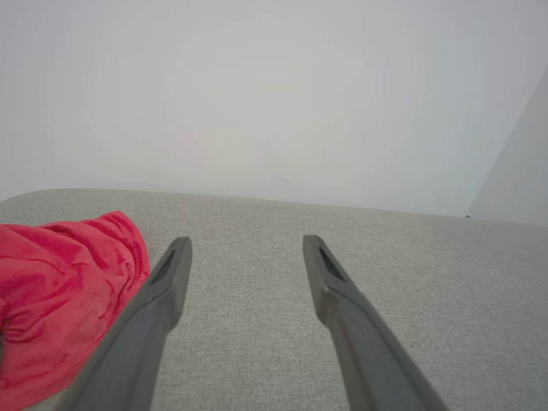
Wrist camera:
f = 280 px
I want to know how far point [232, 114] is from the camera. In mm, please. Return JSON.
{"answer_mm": 522}
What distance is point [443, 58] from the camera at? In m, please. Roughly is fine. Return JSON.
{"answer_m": 0.54}
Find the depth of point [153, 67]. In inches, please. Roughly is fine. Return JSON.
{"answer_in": 18}
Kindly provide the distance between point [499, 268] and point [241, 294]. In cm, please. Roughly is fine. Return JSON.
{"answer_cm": 28}
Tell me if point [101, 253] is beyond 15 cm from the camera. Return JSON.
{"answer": true}
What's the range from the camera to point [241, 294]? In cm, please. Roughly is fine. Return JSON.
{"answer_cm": 25}
